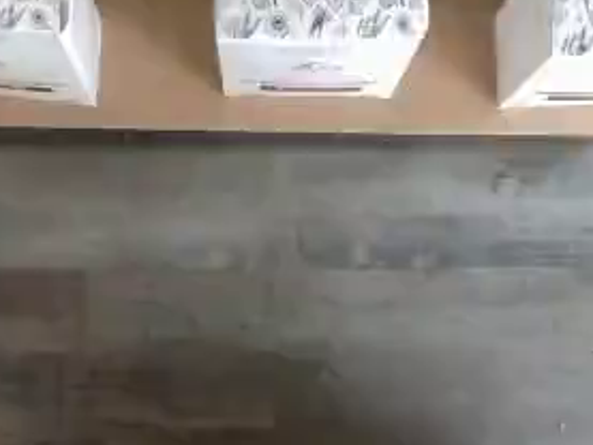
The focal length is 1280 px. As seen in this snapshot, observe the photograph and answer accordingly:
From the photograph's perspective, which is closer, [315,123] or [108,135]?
[315,123]

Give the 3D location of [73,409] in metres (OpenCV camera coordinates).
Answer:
(-0.173, 0.145, 0.987)

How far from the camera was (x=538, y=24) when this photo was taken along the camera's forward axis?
80.9 centimetres

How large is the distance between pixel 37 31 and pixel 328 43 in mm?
170

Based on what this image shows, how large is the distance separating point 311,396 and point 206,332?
96 mm

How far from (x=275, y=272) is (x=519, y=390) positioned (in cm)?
20.9

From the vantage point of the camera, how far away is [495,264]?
1008 millimetres

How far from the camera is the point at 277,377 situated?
3.262 feet

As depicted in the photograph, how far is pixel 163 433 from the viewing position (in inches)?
38.89

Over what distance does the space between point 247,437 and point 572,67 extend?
380 millimetres

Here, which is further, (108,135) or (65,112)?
(108,135)

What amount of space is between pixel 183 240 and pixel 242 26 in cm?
28.0

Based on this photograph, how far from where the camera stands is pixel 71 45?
0.799 meters

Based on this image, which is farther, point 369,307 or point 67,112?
point 369,307

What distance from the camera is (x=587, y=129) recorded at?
954 mm

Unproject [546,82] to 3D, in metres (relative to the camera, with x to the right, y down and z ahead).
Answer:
(0.158, -0.087, 0.842)

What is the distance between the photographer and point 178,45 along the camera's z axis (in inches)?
37.20

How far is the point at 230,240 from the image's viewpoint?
100.5 centimetres

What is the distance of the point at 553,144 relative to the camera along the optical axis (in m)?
1.019

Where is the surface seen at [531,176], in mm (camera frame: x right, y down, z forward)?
(181, -34, 1016)

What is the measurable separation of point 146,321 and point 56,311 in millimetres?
71
